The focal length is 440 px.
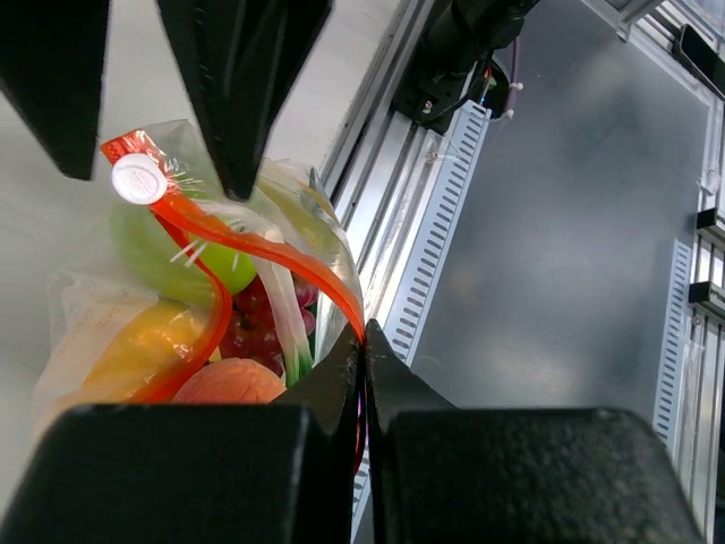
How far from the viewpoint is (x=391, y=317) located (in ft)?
1.42

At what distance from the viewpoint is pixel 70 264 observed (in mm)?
333

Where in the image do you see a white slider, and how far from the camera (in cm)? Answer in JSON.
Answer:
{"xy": [139, 179], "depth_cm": 13.8}

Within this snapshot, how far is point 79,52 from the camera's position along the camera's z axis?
159 millimetres

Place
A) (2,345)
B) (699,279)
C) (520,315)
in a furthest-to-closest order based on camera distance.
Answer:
(699,279)
(520,315)
(2,345)

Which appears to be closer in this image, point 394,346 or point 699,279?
point 394,346

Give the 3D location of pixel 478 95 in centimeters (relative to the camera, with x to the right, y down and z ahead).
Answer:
(13.7, -21.9, 53.7)

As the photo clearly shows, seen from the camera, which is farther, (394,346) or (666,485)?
(394,346)

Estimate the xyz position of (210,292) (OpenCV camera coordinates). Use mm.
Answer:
(-78, 9, 221)

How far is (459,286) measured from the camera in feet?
1.54

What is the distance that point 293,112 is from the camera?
435 millimetres

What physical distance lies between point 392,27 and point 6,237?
432 mm

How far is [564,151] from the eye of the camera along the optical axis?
57.7cm

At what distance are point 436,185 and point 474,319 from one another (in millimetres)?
150

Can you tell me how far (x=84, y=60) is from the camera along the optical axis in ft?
0.53

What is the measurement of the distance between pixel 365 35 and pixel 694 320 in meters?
0.58

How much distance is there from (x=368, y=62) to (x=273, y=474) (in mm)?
514

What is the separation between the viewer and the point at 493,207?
1.673 feet
